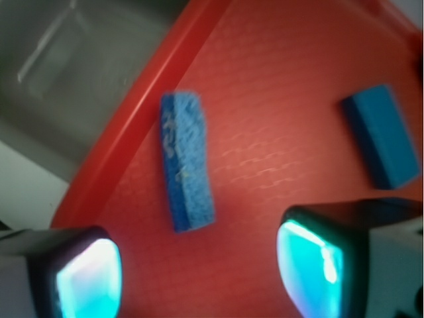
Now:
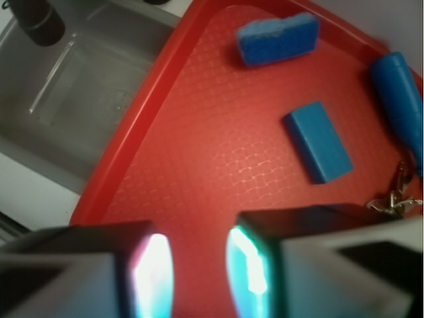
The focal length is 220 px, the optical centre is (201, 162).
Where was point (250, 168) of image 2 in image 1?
[296, 163]
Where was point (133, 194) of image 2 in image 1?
[141, 188]
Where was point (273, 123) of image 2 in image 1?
[328, 107]
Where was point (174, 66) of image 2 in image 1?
[205, 25]
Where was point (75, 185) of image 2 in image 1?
[65, 171]
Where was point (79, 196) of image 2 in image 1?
[68, 186]
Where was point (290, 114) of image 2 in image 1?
[352, 97]
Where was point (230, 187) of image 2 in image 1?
[271, 186]
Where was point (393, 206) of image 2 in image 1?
out of view
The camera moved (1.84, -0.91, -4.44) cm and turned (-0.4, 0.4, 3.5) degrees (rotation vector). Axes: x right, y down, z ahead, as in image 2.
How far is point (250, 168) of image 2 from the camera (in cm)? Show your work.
Match in image 1: (296, 163)
Lens distortion: small
Without the rotation = (296, 163) rotated by (0.4, -0.4, -3.5) degrees = (294, 156)
Parallax in x = 294 − 250 = 44 px
Pixels from centre = 294 − 201 = 93 px
Depth = (focal length × move right − pixels from centre × move ahead) ÷ parallax = (220 × 1.84 − 93 × (-4.44)) ÷ 44 = (404.8 − (-412.92)) ÷ 44 = 817.72 ÷ 44 = 18.6 cm
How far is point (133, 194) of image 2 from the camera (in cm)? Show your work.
Match in image 1: (141, 188)
Lens distortion: small
Without the rotation = (141, 188) rotated by (0.4, -0.4, -3.5) degrees = (141, 190)
Parallax in x = 141 − 133 = 8 px, too small to triangulate
Estimated depth ≈ 17.4 cm
